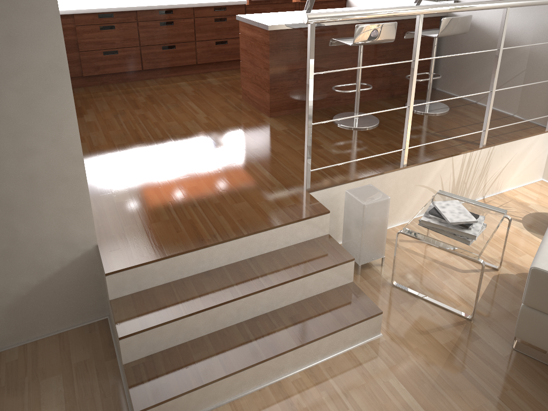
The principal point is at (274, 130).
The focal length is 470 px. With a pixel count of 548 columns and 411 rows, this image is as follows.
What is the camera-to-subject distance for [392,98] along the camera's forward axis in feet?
14.9

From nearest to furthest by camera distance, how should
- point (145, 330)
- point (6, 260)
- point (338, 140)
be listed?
point (145, 330) < point (6, 260) < point (338, 140)

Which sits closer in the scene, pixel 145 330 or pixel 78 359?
pixel 145 330

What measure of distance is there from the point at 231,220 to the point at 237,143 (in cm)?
106

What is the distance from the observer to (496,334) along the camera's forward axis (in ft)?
7.78

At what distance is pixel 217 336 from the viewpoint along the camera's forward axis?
85.2 inches

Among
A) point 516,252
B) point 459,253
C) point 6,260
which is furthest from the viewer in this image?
point 516,252

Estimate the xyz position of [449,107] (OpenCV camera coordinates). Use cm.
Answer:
(161, -21, 429)

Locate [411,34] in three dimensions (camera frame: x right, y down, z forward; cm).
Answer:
(122, -85, 415)

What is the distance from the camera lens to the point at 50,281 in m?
2.28

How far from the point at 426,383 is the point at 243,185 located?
143 centimetres

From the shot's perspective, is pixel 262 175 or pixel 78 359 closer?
pixel 78 359

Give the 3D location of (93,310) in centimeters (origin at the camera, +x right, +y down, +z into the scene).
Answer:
(-94, 93, 244)

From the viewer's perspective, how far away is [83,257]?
231cm

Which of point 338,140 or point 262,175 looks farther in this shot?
point 338,140

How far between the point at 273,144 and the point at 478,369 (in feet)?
6.26

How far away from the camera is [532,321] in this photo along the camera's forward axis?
6.67 ft

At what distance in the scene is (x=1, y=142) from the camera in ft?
6.48

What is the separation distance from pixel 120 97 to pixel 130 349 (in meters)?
3.02

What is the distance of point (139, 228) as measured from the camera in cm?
246

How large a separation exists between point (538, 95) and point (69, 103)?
3562 mm

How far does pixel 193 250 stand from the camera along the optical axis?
2.29m

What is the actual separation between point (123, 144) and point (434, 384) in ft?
8.34
